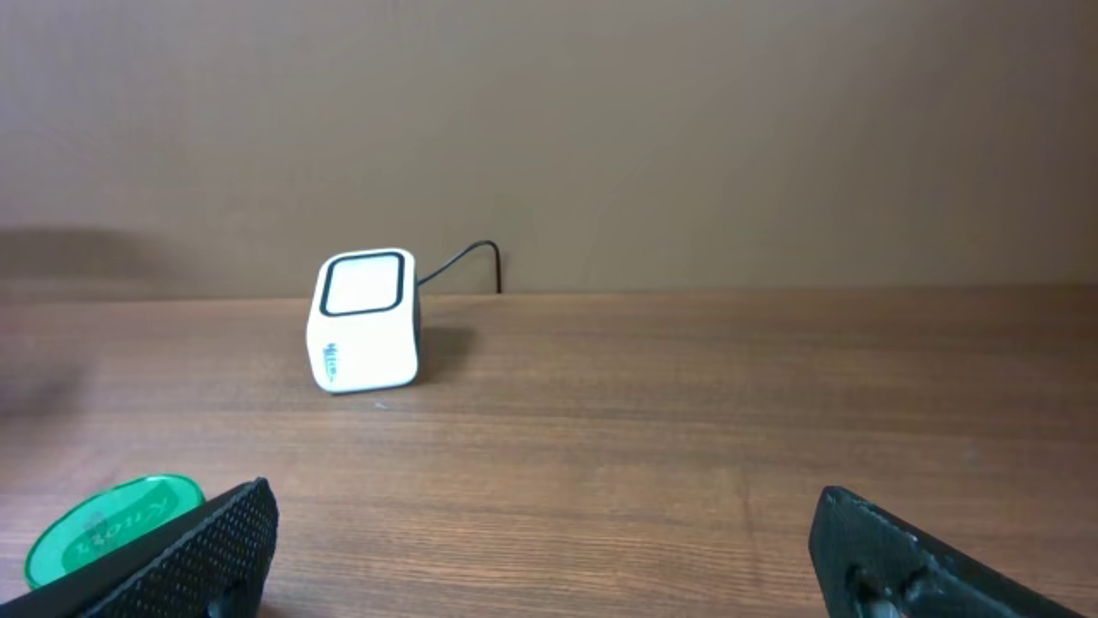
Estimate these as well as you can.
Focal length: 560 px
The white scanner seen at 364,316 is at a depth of 18.4 in.
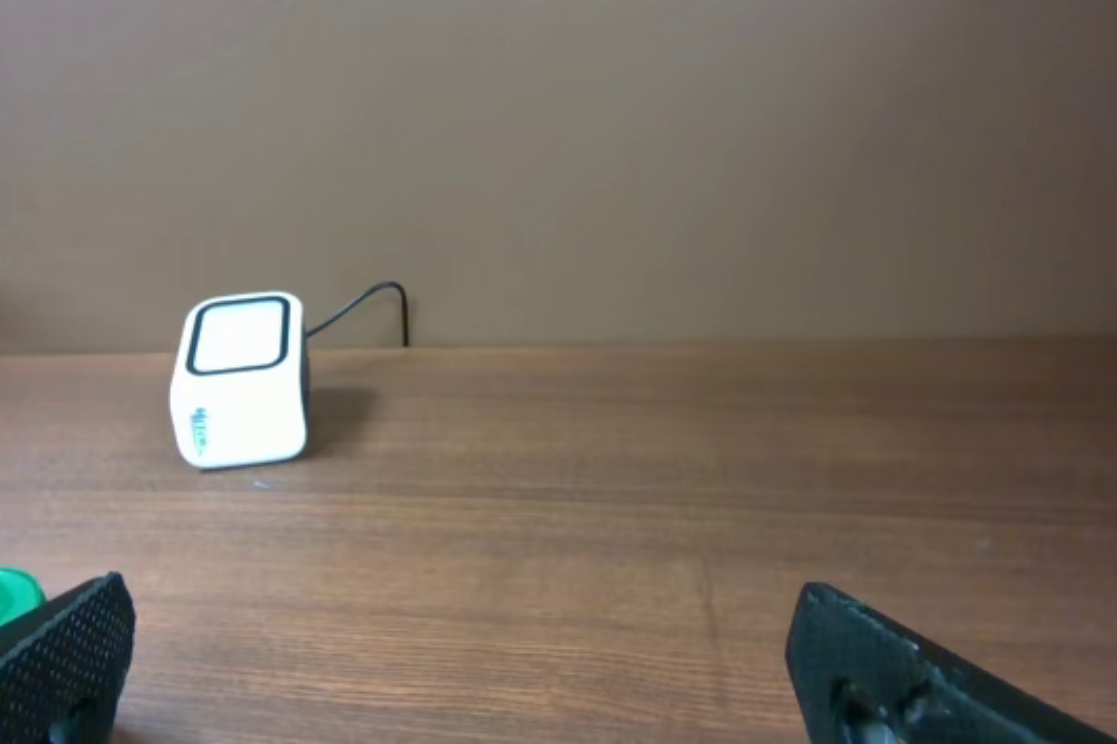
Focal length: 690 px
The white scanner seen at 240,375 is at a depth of 18.4 in.
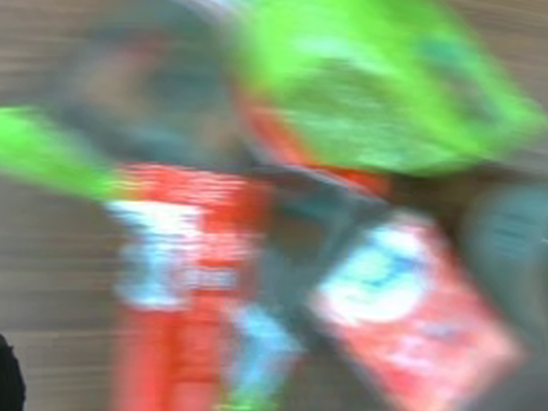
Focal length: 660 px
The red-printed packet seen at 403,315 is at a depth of 9.6 in.
